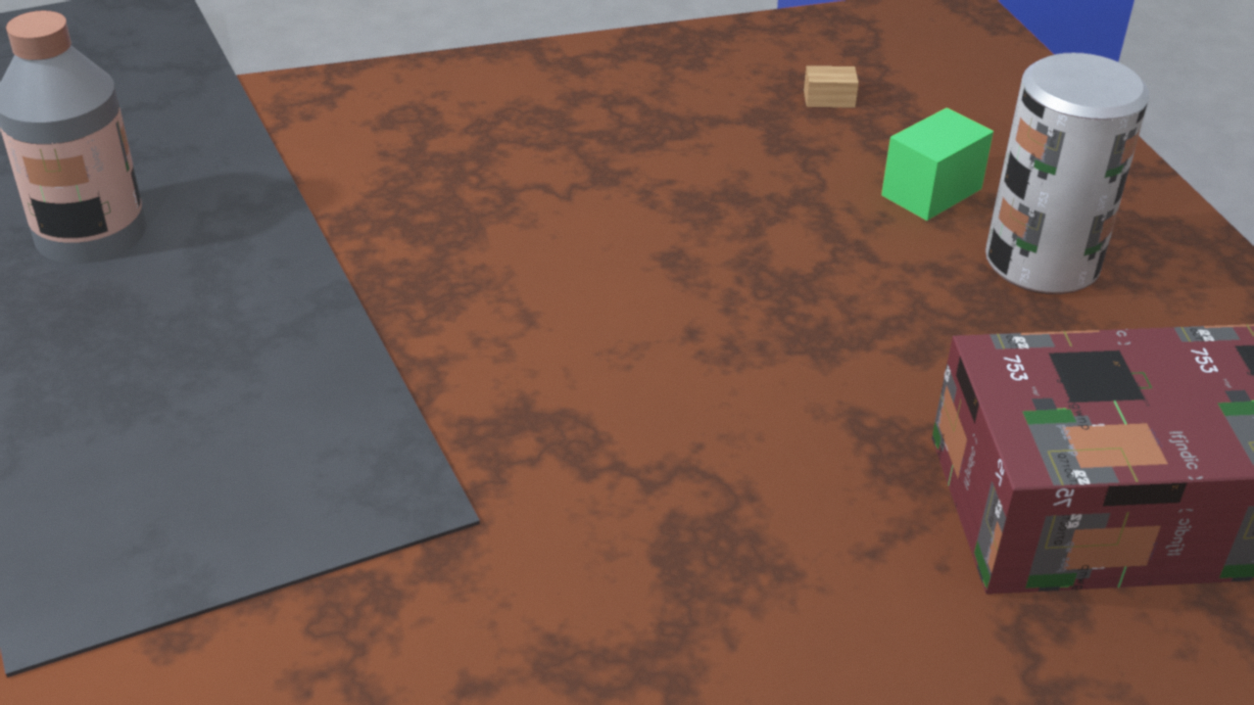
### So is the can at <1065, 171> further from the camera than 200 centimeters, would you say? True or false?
false

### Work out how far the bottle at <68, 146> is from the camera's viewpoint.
79.6 centimeters

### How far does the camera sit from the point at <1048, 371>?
68.5 centimeters

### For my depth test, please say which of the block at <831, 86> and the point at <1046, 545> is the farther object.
the block at <831, 86>

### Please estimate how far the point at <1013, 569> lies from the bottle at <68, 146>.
53.5 centimeters

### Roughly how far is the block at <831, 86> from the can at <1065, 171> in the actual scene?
23.8 centimeters

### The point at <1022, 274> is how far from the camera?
83.7 centimeters

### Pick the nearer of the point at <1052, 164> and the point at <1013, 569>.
the point at <1013, 569>

